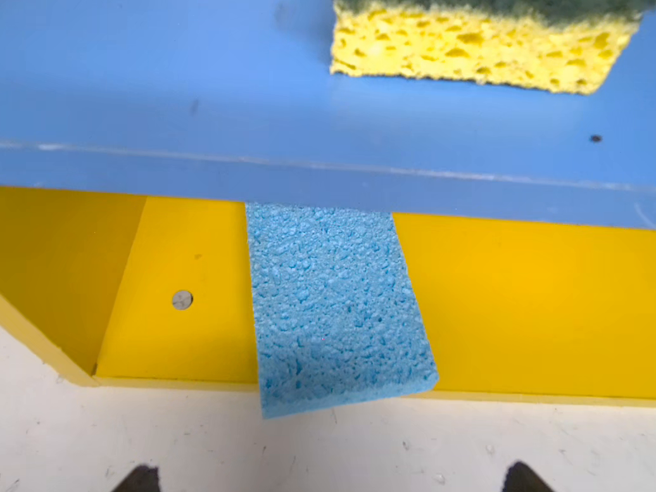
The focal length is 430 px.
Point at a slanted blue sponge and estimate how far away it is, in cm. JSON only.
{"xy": [344, 349], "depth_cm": 18.5}
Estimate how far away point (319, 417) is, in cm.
19.5
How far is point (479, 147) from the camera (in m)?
0.089
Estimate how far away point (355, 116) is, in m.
0.090
